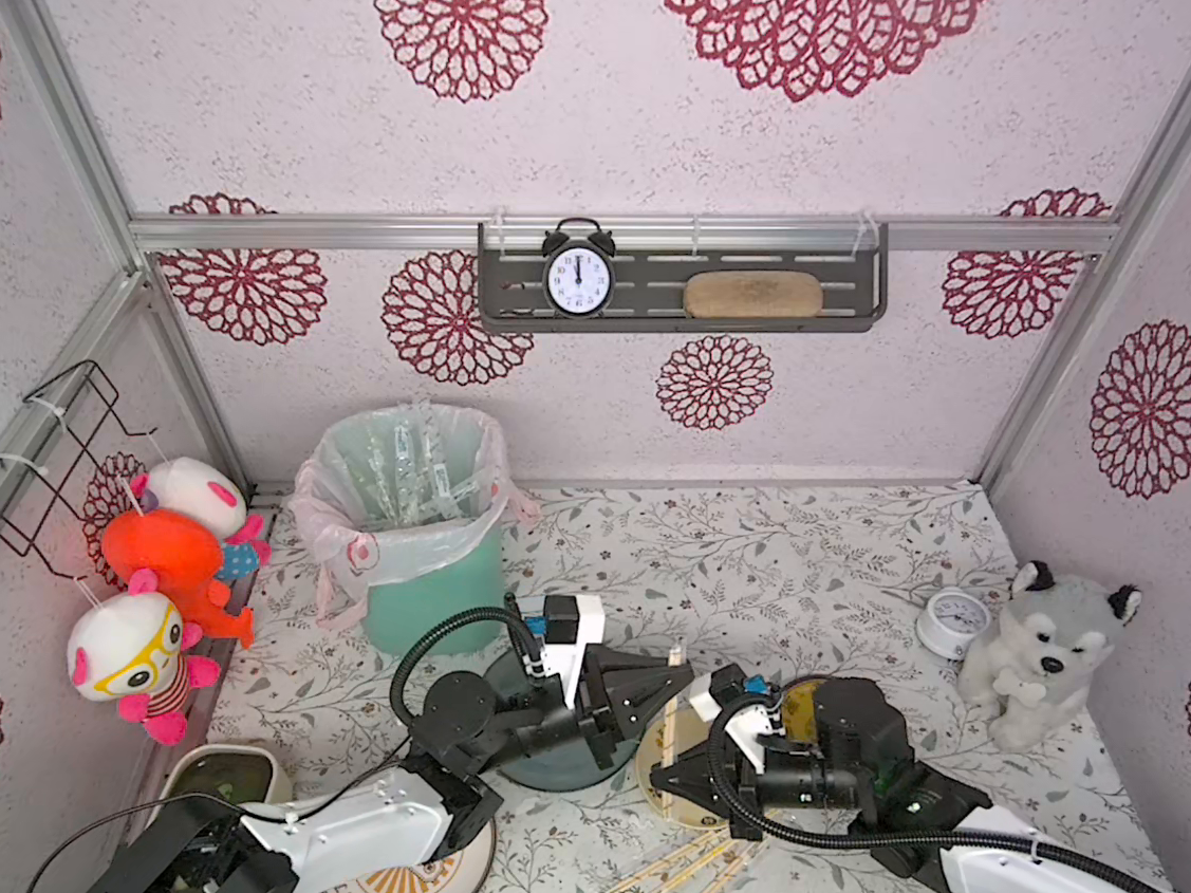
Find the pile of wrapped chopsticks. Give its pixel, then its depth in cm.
(685, 884), 85.6 cm
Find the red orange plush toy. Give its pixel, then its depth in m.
(202, 595), 0.982 m
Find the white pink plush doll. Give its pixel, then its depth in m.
(244, 539), 1.047 m
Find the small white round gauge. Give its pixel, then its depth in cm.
(951, 619), 103.1 cm
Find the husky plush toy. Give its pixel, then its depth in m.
(1035, 668), 0.856 m
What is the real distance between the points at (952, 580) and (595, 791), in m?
0.607
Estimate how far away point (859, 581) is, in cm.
112.9
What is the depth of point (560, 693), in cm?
67.4
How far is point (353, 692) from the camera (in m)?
1.009
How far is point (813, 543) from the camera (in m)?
1.172
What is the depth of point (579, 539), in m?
1.171
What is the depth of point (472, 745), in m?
0.614
